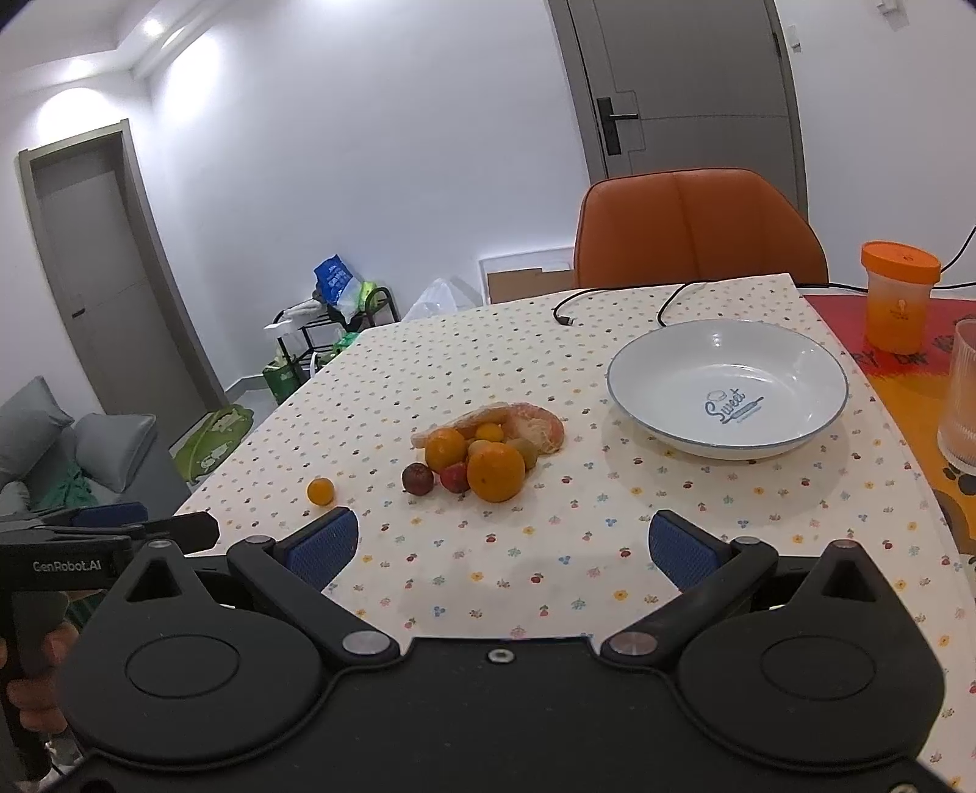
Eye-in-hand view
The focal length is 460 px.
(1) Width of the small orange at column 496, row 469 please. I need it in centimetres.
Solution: 4.1 cm
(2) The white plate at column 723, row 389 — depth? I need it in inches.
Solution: 14.6 in
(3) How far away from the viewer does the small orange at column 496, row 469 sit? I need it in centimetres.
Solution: 31.3 cm
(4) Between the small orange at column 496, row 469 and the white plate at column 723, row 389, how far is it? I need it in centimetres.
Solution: 21.7 cm
